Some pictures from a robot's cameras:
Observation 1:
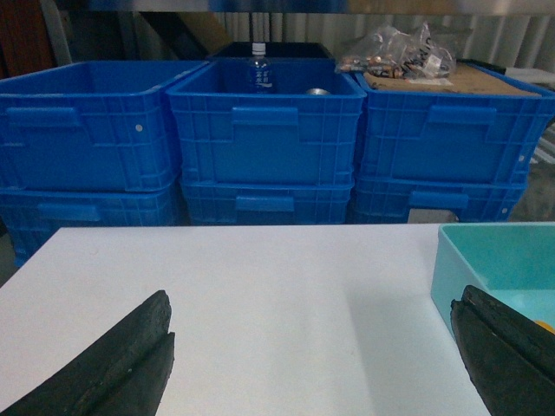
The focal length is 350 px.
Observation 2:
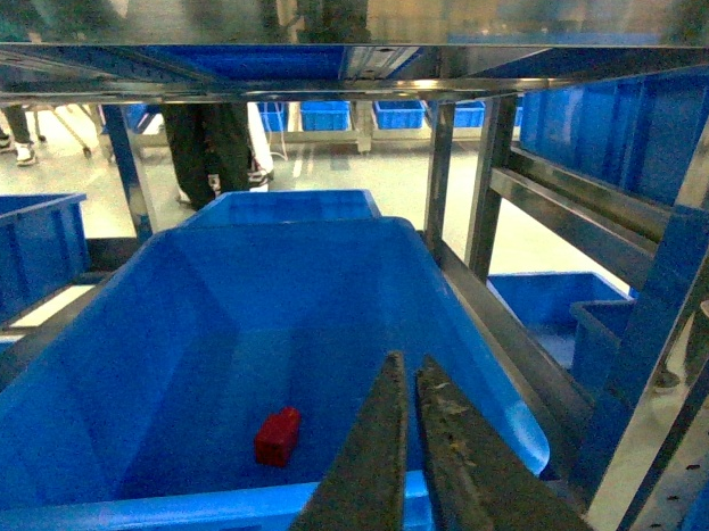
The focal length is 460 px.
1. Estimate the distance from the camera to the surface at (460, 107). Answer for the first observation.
57.0 cm
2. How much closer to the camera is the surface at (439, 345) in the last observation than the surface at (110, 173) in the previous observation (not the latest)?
16.0 cm
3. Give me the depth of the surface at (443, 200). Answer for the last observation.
107.5 cm
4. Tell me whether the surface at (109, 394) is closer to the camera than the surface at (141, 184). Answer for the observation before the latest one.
Yes
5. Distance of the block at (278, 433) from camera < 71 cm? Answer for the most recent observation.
Yes
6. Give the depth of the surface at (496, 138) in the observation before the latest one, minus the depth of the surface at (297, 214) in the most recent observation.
-50.9 cm
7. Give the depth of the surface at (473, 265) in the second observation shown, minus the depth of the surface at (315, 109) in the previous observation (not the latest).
51.2 cm
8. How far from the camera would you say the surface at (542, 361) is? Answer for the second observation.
56.1 cm
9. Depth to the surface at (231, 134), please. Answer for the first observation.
57.4 cm
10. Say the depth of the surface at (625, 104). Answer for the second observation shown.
63.0 cm
